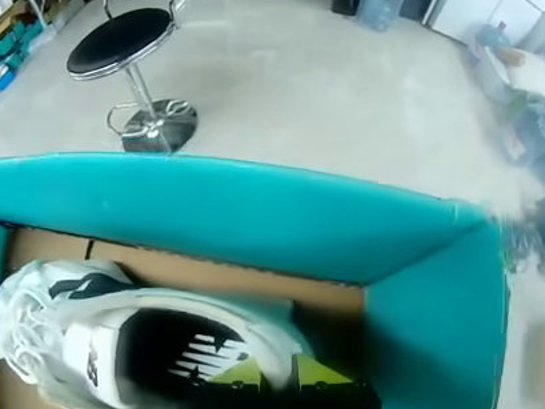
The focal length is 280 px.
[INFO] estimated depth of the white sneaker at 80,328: 10 centimeters.
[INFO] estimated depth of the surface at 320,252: 15 centimeters.
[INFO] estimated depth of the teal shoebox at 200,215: 13 centimeters.
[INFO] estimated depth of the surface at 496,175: 120 centimeters.
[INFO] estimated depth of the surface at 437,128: 129 centimeters.
